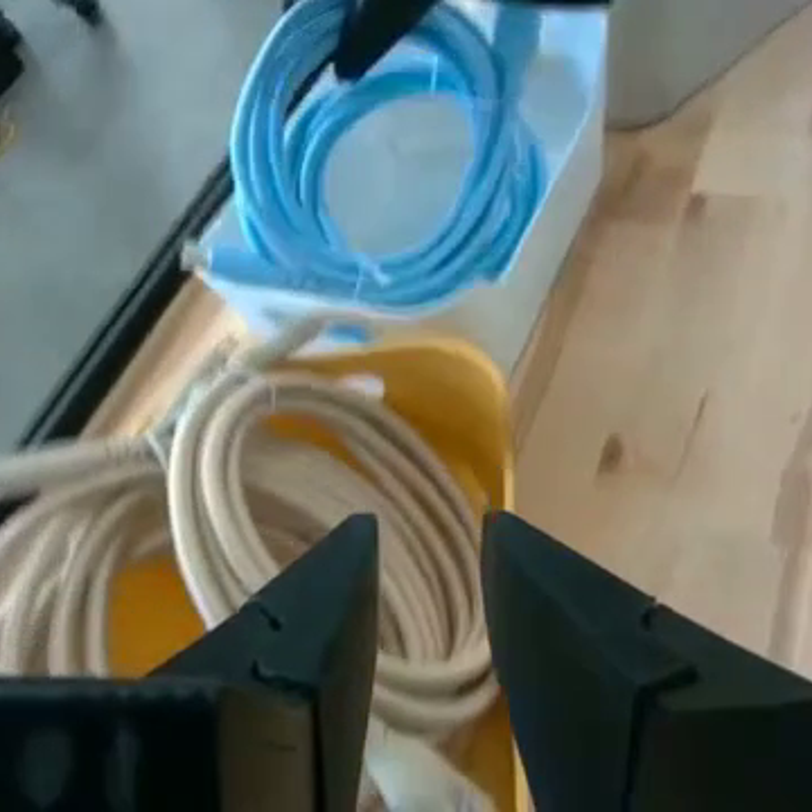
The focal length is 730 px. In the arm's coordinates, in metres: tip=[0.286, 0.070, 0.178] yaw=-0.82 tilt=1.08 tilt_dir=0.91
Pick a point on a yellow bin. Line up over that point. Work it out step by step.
Yellow bin: at (445, 391)
Spot straight below the gripper: (541, 806)
Gap right in the picture ≈ -0.007 m
Gap up in the picture ≈ 0.123 m
Picture right, in the arm's axes = (cos(yaw), sin(yaw)) = (cos(-0.82), sin(-0.82)) = (0.682, -0.731)
Picture up, in the arm's axes = (-sin(yaw), cos(yaw)) = (0.731, 0.682)
Move = gap right × picture right + gap up × picture up = -0.007 × (0.682, -0.731) + 0.123 × (0.731, 0.682) = (0.085, 0.089) m
Goal = tip + move = (0.286, 0.070) + (0.085, 0.089) = (0.371, 0.159) m
Distance to move = √(0.085² + 0.089²) = 0.123 m
Lined up to begin with (within 0.02 m)? 0.123 ≥ 0.02, so no
